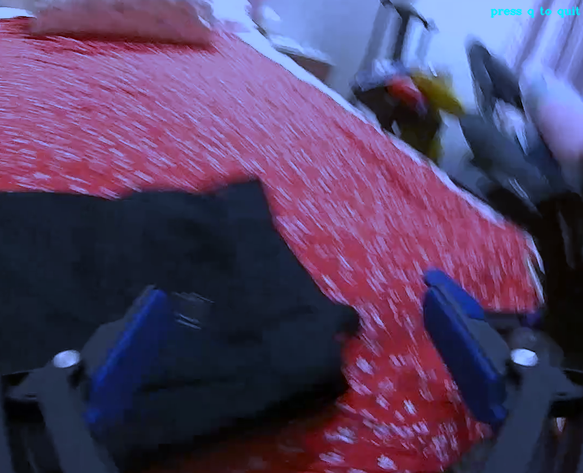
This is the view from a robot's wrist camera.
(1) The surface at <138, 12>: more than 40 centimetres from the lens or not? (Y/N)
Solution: Y
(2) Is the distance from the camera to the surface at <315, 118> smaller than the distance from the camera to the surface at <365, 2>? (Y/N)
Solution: Y
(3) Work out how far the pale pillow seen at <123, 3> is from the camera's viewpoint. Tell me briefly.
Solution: About 77.5 centimetres from the camera.
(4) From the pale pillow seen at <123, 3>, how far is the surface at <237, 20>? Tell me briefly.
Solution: Approximately 75.2 centimetres.
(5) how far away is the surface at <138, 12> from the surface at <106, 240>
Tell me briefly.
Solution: That's roughly 100.6 centimetres.
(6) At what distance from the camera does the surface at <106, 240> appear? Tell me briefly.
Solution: 22.1 centimetres or so.
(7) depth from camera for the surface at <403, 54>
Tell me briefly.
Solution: That's 177.7 centimetres.
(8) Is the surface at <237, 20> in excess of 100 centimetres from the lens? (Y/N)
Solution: Y
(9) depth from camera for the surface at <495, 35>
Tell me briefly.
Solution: 150.2 centimetres, roughly.
